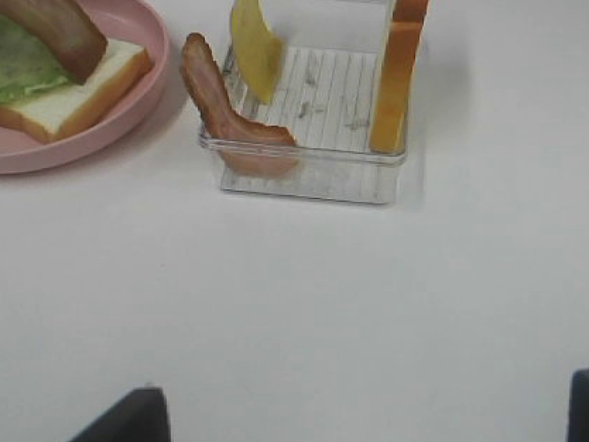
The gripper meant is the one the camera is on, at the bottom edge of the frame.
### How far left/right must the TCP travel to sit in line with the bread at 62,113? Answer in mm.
It comes to 192 mm left.

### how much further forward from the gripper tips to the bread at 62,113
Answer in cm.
38.3 cm ahead.

